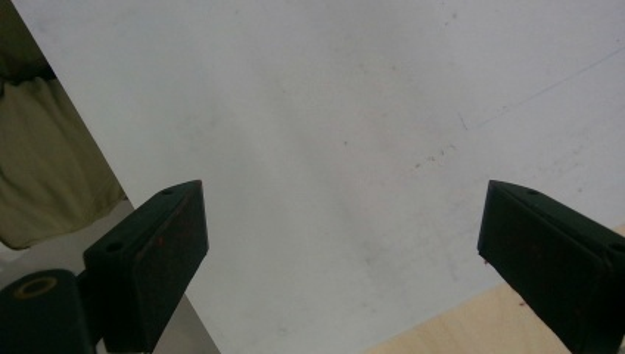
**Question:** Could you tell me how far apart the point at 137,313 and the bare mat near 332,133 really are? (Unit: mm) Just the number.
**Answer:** 194

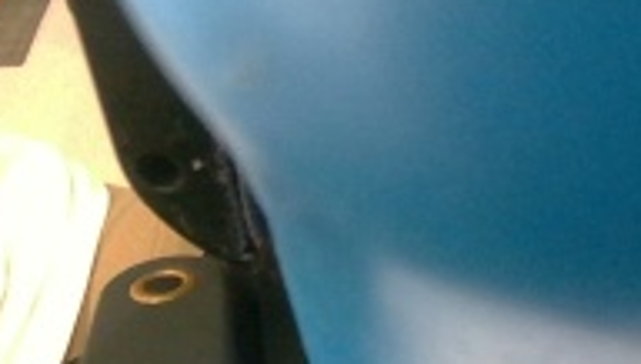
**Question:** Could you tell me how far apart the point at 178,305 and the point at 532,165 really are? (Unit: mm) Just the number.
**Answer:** 51

